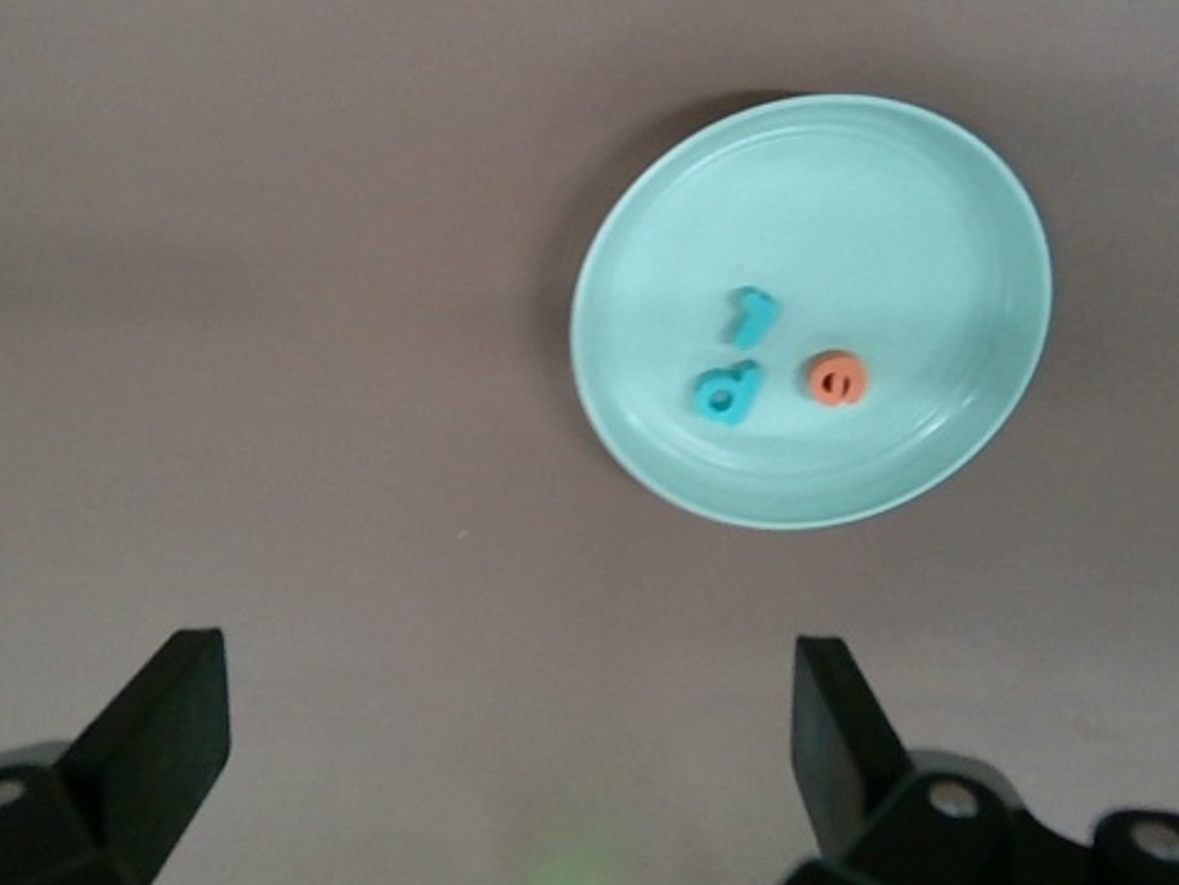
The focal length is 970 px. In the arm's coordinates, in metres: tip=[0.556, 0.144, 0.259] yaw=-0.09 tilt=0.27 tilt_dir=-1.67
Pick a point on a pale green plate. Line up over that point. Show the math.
Pale green plate: pixel (926, 215)
Going straight down, the gripper lands at: (550, 215)
Offset right in the picture ≈ 0.156 m
Offset up in the picture ≈ 0.001 m
Picture right, in the arm's axes = (cos(yaw), sin(yaw)) = (cos(-0.09), sin(-0.09)) = (0.996, -0.090)
Picture up, in the arm's axes = (-sin(yaw), cos(yaw)) = (0.090, 0.996)
Move = offset right × picture right + offset up × picture up = 0.156 × (0.996, -0.090) + 0.001 × (0.090, 0.996) = (0.155, -0.013) m
New position = tip + move = (0.556, 0.144) + (0.155, -0.013) = (0.711, 0.131) m
Length of the move = √(0.155² + (-0.013)²) = 0.156 m
Lined up before the move (within 0.02 m)? 0.156 ≥ 0.02, so no
